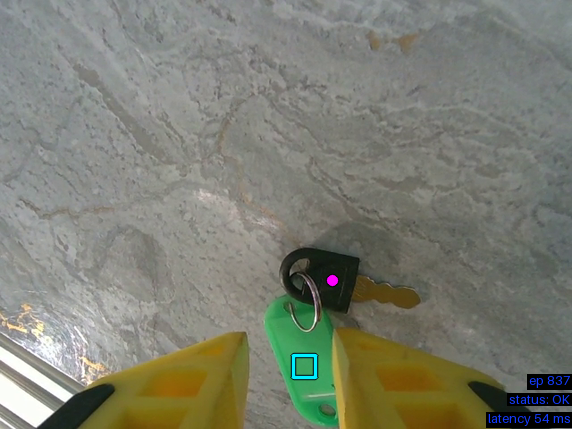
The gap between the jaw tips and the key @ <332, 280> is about 2.2 cm.
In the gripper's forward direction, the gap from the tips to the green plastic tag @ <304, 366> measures 1.2 cm.
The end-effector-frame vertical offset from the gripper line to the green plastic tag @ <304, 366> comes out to 2.1 cm down.
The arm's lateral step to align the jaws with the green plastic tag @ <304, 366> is 0.5 cm to the right.
